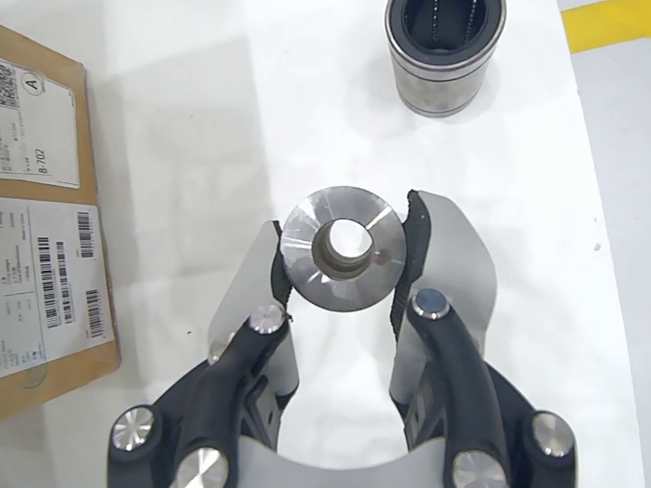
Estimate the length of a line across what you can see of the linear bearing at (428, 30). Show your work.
Actual size ≈ 5.0 cm
Edge pixels: (385, 13), (491, 55)
Apparent size = sqrt((491 - 385)^2 + (55 - 13)^2) = 114 px
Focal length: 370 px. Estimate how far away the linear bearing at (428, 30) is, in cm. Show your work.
Distance = focal length * actual size / apparent size = 370 * 5.0 / 114 = 16.2 cm
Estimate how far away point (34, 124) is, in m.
0.225
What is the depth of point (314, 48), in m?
0.238
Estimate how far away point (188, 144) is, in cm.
25.7
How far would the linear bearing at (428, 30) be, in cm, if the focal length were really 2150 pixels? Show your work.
Distance = focal length * actual size / apparent size = 2150 * 5.0 / 114 = 94.3 cm
